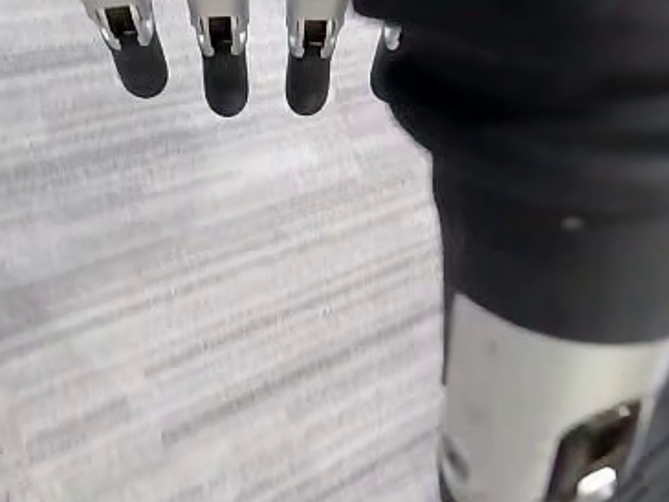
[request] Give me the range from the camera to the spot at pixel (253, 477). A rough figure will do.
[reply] Around 59 cm.
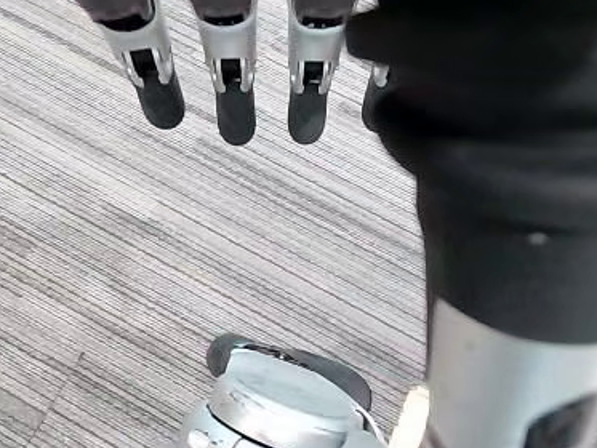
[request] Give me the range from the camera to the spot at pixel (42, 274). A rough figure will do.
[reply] Around 57 cm.
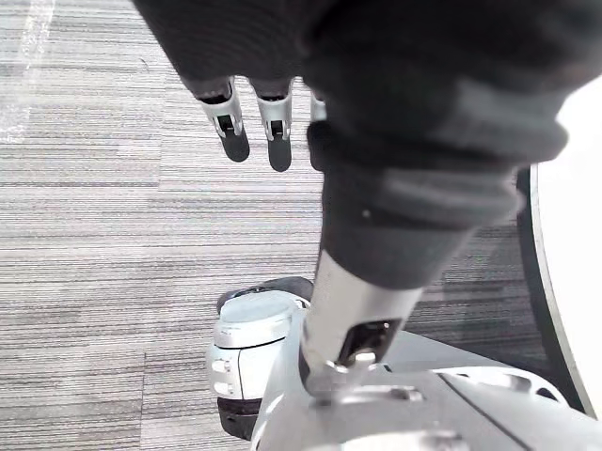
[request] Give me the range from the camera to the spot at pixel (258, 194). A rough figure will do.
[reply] Around 63 cm.
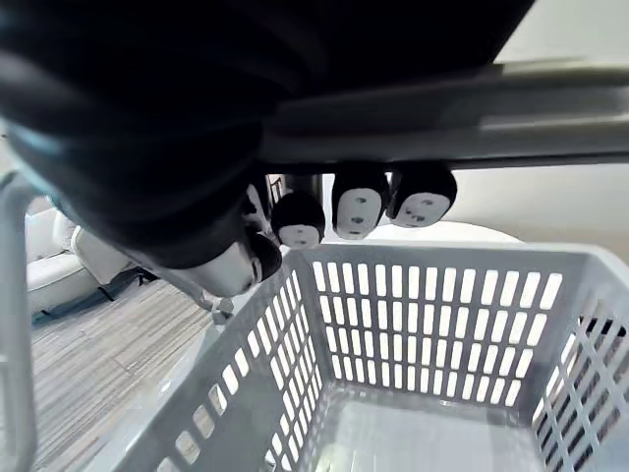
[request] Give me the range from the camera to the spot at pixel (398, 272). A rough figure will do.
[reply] Around 26 cm.
